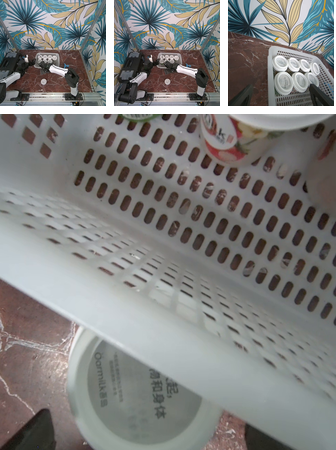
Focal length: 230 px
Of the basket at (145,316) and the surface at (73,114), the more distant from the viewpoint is the surface at (73,114).
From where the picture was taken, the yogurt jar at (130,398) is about 103 mm away.
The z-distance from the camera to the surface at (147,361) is 65 mm.
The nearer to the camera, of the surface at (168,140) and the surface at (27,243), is the surface at (27,243).
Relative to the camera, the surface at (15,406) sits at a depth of 169 mm.
